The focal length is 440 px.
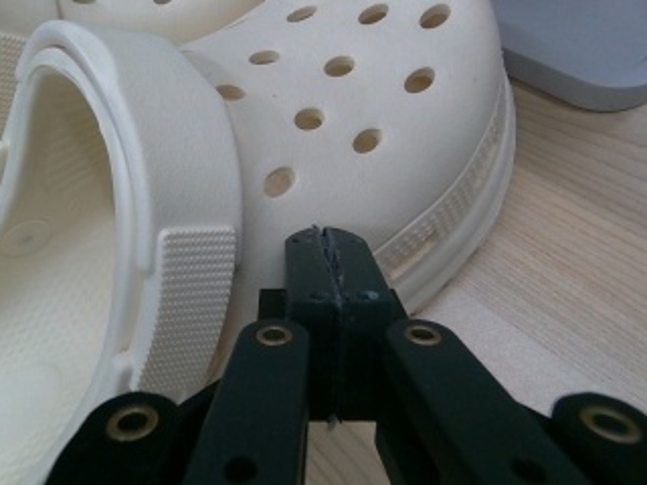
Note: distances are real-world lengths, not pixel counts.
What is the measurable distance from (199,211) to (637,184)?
6.17 inches

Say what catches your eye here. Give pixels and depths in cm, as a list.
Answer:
- cream clog (344, 112): 13.0 cm
- grey stand (607, 61): 17.2 cm
- pale wooden table (607, 263): 15.4 cm

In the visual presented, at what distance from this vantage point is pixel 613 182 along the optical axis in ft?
0.541

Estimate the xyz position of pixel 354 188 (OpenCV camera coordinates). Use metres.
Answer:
(0.008, -0.015, 0.120)

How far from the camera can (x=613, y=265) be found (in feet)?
0.502

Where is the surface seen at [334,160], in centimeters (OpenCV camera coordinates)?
(0.3, -2.3, 12.2)

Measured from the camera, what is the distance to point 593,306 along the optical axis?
0.149m

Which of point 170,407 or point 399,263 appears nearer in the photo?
point 170,407

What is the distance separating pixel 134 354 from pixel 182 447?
1.37 inches

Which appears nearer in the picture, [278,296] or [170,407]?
[170,407]

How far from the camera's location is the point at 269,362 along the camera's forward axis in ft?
0.215

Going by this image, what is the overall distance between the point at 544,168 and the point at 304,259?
12.0cm

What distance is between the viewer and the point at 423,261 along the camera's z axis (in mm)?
139

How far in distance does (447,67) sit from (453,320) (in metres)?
0.080

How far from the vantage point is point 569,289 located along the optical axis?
15.2cm

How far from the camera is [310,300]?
3.13 inches

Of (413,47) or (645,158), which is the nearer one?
(413,47)

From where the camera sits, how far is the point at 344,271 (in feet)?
0.287
